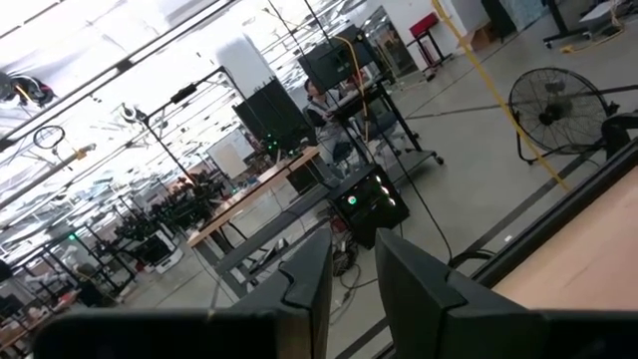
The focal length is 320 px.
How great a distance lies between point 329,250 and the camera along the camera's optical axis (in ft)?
0.29

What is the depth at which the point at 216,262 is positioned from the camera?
8.440 ft

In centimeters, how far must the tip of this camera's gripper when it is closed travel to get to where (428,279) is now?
4.2

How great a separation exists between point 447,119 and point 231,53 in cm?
264.5

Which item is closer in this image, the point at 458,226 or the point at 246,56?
the point at 458,226

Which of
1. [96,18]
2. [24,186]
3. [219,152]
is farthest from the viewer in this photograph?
[24,186]

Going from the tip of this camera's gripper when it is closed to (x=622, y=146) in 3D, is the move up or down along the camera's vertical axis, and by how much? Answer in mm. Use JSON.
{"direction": "up", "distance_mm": 75}

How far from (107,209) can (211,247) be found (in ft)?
7.20

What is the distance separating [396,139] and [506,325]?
3744mm

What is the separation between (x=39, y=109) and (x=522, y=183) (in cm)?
460.2

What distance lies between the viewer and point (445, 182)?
8.702 feet

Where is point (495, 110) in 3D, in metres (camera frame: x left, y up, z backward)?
(-1.805, 0.753, -3.322)

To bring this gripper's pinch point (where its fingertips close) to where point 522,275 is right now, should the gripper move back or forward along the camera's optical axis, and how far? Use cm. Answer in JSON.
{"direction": "forward", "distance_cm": 28.7}

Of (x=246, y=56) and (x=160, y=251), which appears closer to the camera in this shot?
(x=246, y=56)

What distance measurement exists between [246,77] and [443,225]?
2521mm

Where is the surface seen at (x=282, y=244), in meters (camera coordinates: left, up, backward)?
(0.347, -0.550, -2.874)

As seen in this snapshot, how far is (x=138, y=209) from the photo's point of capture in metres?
4.08

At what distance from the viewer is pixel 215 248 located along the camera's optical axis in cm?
283.4

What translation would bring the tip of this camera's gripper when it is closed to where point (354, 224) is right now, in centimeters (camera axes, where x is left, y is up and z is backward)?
(-24.1, -30.3, -237.7)

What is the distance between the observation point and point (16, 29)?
2912 millimetres

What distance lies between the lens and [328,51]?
112.26 inches

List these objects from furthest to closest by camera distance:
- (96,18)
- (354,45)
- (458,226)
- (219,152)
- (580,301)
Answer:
(96,18)
(354,45)
(219,152)
(458,226)
(580,301)

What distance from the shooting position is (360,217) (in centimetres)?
249.2

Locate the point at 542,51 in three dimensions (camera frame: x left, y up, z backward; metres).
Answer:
(-2.734, 1.626, -3.948)

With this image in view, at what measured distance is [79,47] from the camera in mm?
3296

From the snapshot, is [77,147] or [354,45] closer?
[354,45]

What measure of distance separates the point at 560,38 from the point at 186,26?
14.180ft
